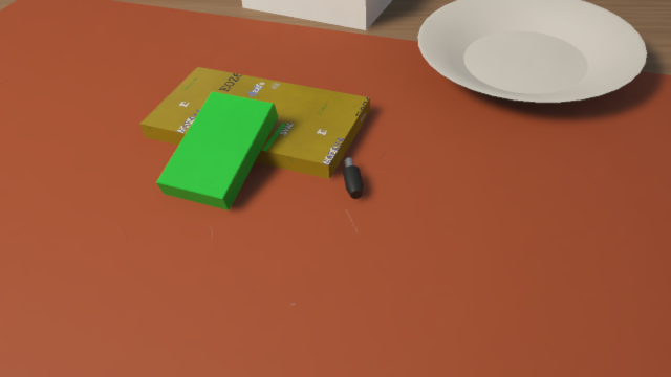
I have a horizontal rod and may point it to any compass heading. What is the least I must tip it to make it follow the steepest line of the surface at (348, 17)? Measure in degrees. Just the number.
90
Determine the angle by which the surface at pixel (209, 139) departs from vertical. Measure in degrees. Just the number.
76
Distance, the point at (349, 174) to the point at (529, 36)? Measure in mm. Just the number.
214
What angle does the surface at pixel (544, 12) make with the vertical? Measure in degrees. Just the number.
61
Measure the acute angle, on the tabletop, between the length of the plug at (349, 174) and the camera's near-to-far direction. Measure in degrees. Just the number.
4
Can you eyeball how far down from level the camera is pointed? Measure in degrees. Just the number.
42
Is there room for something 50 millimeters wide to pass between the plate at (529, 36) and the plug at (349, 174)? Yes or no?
Yes
